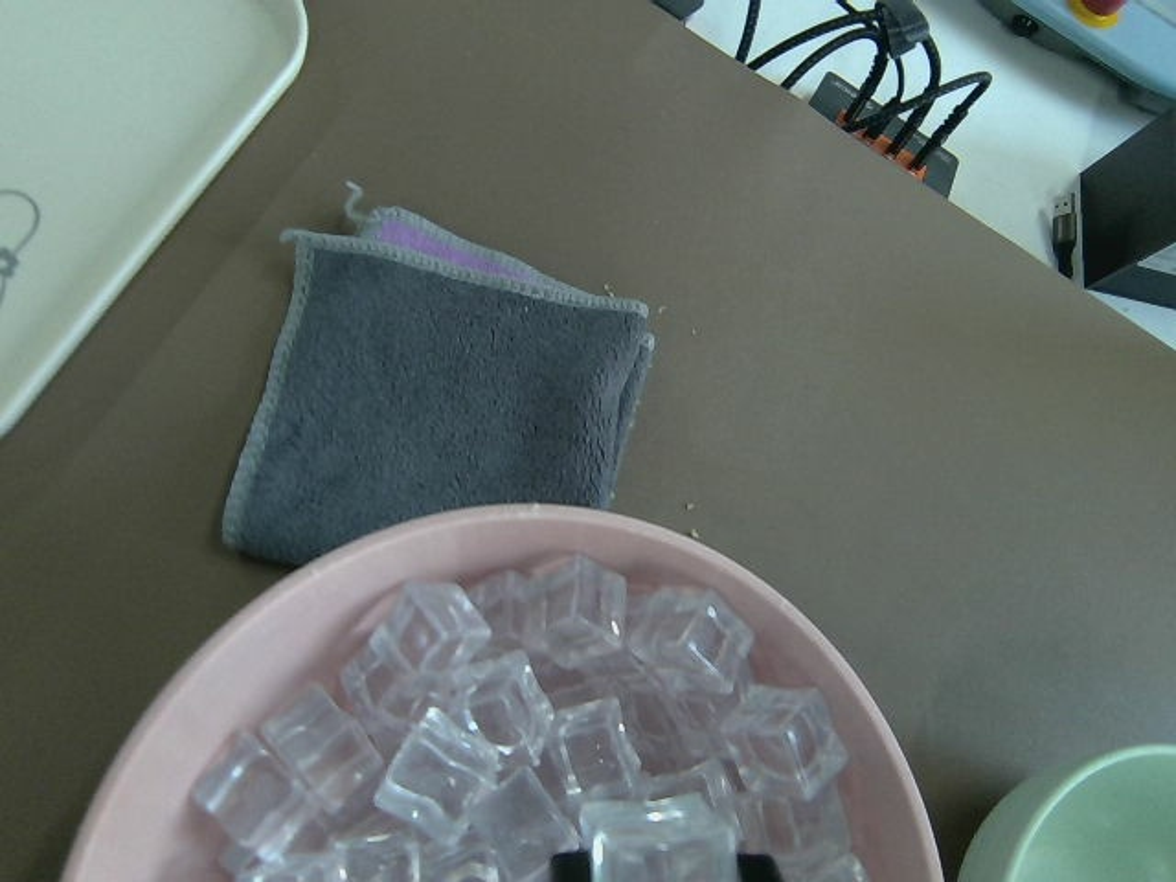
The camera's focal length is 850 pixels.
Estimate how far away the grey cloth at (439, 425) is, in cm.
29.4
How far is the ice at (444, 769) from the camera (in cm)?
23.3
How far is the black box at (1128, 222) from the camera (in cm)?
49.5
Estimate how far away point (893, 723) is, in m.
0.316
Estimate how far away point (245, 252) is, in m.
0.308
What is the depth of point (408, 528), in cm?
19.9
